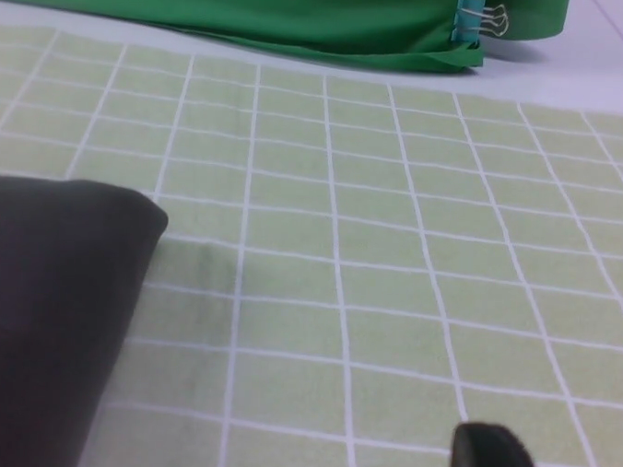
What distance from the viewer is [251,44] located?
0.68 metres

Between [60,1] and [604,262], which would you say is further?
[60,1]

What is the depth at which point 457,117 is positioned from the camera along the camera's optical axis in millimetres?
620

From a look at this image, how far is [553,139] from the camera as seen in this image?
60.9 centimetres

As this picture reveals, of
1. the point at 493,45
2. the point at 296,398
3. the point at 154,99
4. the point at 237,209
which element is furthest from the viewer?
the point at 493,45

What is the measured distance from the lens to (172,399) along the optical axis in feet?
1.05

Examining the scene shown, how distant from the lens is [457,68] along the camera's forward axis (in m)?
0.70

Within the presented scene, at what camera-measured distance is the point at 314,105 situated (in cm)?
60.1

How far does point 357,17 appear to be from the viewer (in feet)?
2.23

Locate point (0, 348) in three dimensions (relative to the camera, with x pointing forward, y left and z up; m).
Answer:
(0.325, 0.123, -0.045)

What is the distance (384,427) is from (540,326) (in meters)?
0.12

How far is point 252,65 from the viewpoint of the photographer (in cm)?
64.9

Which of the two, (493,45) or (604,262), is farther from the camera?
(493,45)

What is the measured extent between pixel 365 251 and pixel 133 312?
13.9 centimetres

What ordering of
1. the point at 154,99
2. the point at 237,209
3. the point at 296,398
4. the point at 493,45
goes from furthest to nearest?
the point at 493,45
the point at 154,99
the point at 237,209
the point at 296,398

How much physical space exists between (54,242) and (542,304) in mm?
238

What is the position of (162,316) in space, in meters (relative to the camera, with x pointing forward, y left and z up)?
(0.366, 0.066, -0.037)

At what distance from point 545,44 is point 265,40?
27.0 centimetres

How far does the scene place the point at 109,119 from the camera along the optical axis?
0.54 m

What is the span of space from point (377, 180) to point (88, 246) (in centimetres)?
21.0

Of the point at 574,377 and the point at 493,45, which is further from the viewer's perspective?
the point at 493,45

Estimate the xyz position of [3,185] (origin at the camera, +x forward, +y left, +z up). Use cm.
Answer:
(37.6, 13.9, 2.2)

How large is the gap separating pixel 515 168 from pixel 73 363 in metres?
0.34
